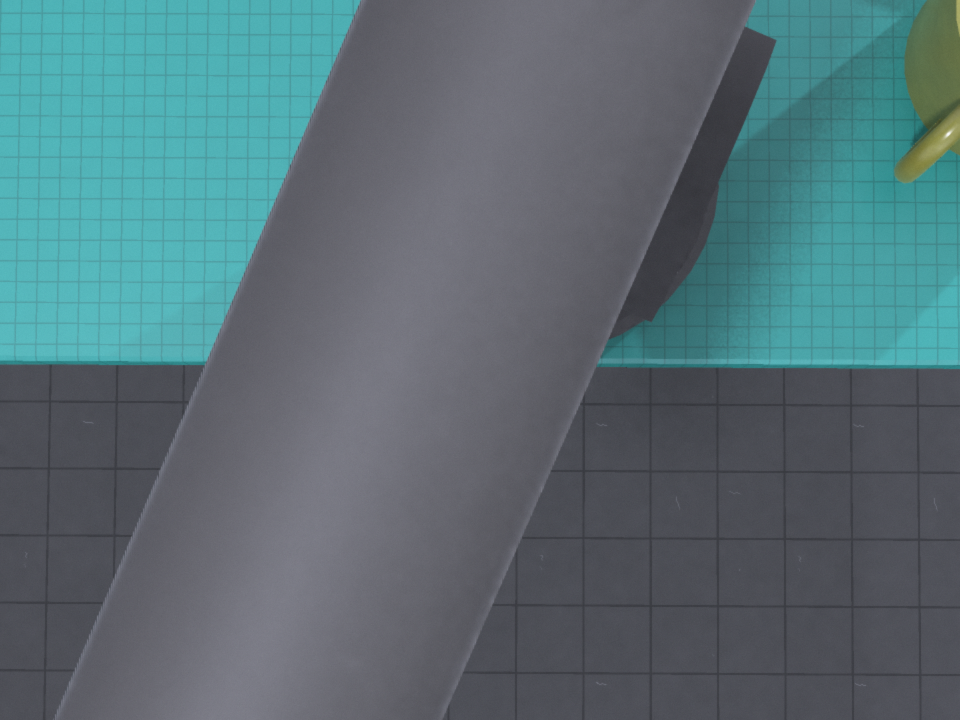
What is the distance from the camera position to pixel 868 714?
6.096 feet

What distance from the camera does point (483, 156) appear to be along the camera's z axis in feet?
1.547

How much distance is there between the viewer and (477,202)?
472 mm

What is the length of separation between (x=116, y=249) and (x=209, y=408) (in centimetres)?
47.2

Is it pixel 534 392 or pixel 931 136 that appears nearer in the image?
pixel 534 392

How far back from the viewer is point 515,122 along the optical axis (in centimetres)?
47.1

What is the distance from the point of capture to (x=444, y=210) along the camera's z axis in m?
0.472

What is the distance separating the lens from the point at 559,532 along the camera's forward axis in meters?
1.869

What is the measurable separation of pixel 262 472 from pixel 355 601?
34 millimetres

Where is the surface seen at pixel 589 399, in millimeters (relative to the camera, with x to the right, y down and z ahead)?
(93, 33, 1877)

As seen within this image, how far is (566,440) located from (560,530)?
0.076m

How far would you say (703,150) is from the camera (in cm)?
72.5

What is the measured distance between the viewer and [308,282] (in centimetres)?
48.1

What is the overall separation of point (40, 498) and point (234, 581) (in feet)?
4.698

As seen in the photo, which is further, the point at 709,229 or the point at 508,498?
the point at 709,229

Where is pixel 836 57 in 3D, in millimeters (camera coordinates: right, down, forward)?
(154, -130, 957)

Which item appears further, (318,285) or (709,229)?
(709,229)

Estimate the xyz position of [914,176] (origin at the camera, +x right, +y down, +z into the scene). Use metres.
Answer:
(0.174, -0.073, 0.887)

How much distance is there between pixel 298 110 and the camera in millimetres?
956

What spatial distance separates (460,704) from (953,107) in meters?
1.054

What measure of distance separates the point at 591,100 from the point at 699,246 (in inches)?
17.71
